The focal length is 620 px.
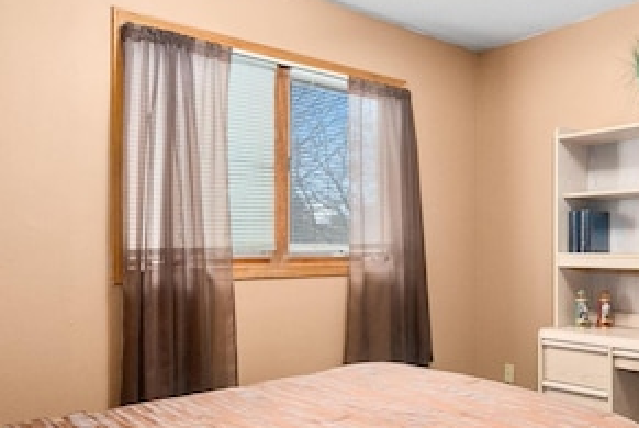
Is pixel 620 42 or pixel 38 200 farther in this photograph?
pixel 620 42

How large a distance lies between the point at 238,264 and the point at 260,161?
55 cm

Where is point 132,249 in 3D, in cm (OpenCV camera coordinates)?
(-78, 16, 284)

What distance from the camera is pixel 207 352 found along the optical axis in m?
2.91

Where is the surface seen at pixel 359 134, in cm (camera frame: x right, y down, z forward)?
(25, -44, 357)

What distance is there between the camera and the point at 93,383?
2807 mm

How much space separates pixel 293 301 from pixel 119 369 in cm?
92

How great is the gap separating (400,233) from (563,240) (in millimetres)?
947

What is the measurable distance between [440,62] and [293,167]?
4.36 feet

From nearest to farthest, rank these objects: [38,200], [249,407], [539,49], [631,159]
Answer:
[249,407], [38,200], [631,159], [539,49]

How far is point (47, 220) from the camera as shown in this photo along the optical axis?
2.77 meters

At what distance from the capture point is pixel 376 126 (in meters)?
3.63

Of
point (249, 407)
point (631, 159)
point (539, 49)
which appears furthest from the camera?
point (539, 49)

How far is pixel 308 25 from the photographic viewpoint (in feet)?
11.5

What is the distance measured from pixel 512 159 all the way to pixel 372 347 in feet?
5.08

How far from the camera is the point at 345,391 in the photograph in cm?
221

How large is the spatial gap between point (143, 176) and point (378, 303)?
4.77 ft

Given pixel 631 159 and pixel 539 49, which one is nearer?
pixel 631 159

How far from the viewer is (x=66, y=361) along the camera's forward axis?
2.76 m

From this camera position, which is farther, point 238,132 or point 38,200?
point 238,132

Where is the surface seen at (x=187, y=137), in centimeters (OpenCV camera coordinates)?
(-57, -34, 300)

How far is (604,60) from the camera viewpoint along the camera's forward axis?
3392 millimetres

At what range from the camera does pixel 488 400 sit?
1.98 meters
